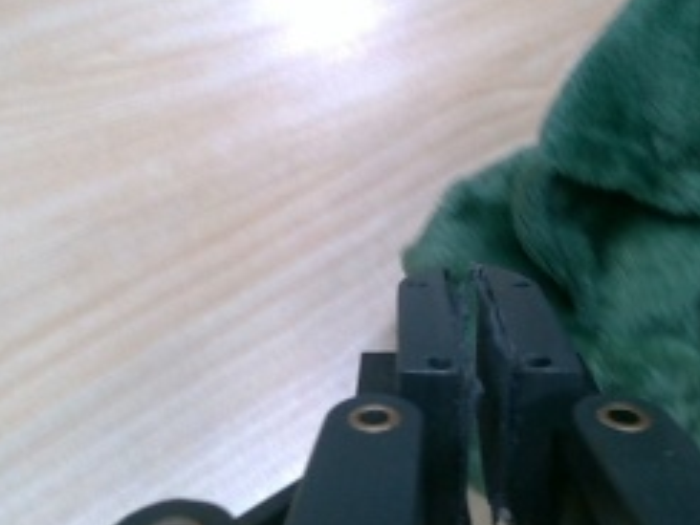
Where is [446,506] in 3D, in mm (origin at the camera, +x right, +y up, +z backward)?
(12, -30, -75)

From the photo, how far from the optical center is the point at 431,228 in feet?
0.540

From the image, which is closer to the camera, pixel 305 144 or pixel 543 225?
pixel 543 225

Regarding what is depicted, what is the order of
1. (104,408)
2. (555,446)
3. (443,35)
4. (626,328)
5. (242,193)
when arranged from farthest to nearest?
1. (443,35)
2. (242,193)
3. (104,408)
4. (626,328)
5. (555,446)

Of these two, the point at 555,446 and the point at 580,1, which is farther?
the point at 580,1

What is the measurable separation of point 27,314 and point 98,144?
0.069 meters

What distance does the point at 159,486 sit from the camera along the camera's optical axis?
0.172 meters

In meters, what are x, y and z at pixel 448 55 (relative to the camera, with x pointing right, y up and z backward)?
(0.042, 0.087, -0.262)

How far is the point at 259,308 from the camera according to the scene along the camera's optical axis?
20.1cm

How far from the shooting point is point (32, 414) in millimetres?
182

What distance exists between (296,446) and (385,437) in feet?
0.394

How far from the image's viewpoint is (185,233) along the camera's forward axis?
0.704 ft

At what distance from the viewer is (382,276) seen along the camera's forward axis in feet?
0.678

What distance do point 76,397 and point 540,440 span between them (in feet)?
0.499

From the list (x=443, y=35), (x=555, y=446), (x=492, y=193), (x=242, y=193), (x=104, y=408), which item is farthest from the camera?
(x=443, y=35)

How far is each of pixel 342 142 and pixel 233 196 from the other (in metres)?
0.046

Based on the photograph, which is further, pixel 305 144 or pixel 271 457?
pixel 305 144

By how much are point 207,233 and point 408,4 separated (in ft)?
0.471

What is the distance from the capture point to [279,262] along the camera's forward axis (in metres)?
0.209

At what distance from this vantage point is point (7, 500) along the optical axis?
17.0 cm

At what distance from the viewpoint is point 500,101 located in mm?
249

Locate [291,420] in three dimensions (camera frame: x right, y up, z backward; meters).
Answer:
(-0.017, -0.046, -0.182)

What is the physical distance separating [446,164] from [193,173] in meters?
0.091
